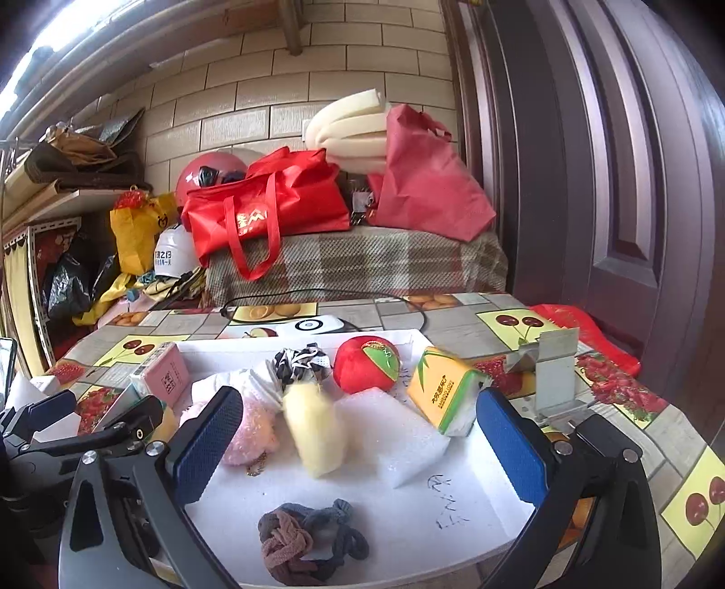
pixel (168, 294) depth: 24.1 inches.
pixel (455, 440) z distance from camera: 7.6 inches.
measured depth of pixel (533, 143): 20.0 inches.
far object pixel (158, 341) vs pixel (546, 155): Pixel (546, 155).
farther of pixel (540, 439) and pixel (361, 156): Pixel (361, 156).
